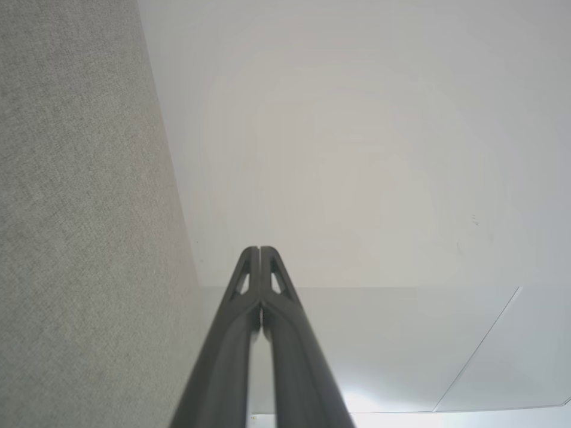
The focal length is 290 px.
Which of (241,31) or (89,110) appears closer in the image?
(89,110)

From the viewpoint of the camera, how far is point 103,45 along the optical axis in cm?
23.4

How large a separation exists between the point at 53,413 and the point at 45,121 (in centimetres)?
17.8

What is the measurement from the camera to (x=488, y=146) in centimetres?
45.0

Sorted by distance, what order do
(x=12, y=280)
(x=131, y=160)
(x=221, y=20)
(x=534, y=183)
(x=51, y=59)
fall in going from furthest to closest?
(x=534, y=183), (x=221, y=20), (x=131, y=160), (x=51, y=59), (x=12, y=280)

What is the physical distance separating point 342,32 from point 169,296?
16.41 inches

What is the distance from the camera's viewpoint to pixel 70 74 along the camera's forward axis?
18.8 cm

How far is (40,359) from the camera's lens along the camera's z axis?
0.15 m

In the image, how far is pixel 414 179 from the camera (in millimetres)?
483

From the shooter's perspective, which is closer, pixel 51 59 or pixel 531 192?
pixel 51 59

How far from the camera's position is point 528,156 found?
1.502 ft

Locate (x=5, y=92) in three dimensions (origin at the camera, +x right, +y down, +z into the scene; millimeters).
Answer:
(-141, -62, 136)

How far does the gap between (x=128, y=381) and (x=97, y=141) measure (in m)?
0.21

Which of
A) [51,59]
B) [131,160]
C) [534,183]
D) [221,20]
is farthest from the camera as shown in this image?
[534,183]

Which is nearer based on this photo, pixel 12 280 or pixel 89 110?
pixel 12 280

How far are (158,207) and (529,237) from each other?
624 mm

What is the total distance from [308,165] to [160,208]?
245mm

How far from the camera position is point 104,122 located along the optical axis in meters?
0.23

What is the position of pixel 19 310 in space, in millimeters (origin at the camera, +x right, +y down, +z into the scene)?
(-141, 51, 139)

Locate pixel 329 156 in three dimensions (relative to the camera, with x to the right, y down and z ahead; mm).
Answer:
(69, -90, 479)

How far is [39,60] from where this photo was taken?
160 mm

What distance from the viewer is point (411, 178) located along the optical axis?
0.48m

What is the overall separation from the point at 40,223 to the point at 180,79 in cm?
32.6
